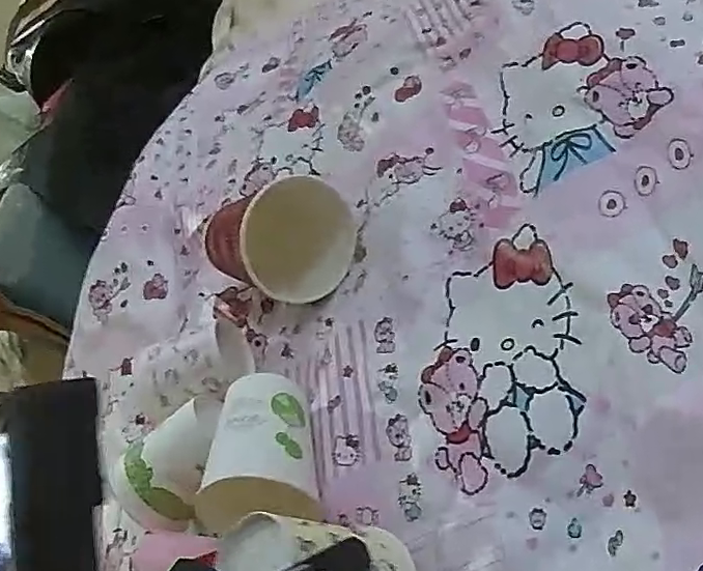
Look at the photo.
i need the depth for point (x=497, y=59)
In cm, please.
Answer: Estimated at 44.4 centimetres.
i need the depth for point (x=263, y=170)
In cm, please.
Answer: Estimated at 61.3 centimetres.
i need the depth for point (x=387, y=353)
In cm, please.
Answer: Estimated at 37.5 centimetres.
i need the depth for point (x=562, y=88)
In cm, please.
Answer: Estimated at 37.4 centimetres.
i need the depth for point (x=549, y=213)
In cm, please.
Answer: Estimated at 33.5 centimetres.
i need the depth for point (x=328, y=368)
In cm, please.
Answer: Estimated at 40.5 centimetres.
